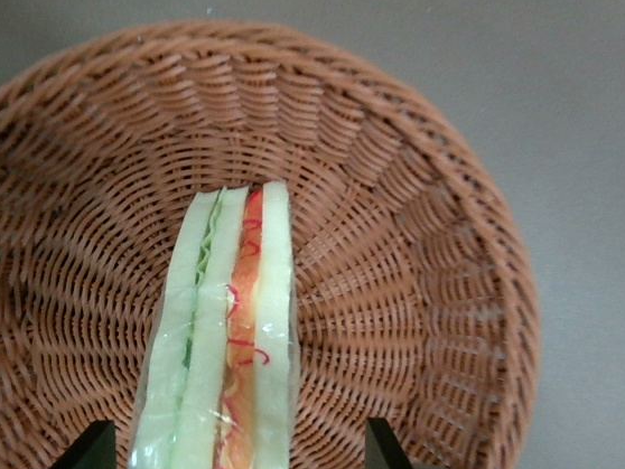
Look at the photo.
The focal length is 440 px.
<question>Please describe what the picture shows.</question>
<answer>The picture shows a wrapped sandwich with layered fillings in a round, brown wicker basket, with two dark gripper tips visible at the lower edge.</answer>
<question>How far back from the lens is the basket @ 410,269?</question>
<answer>approx. 23.0 cm</answer>
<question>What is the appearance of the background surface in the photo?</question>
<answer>A plain grey surface.</answer>
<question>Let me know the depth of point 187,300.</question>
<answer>approx. 16.2 cm</answer>
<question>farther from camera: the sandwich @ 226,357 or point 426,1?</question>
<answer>point 426,1</answer>
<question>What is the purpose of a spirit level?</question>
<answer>A spirit level is used to check whether a surface is horizontal or vertical.</answer>
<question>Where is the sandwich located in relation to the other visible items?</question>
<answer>The sandwich is inside the wicker basket.</answer>
